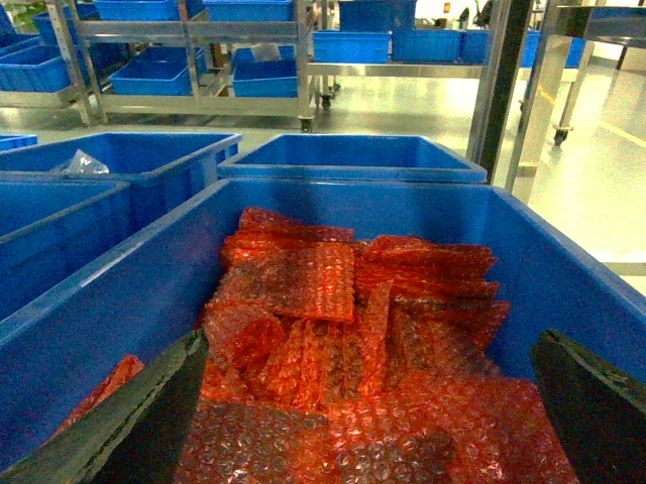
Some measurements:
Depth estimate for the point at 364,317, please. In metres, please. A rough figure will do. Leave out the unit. 0.36
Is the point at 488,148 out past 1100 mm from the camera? No.
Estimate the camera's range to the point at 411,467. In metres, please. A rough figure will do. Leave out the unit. 0.21
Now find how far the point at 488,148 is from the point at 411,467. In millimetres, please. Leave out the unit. 681
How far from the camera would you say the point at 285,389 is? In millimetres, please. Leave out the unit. 279
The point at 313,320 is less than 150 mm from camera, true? No.
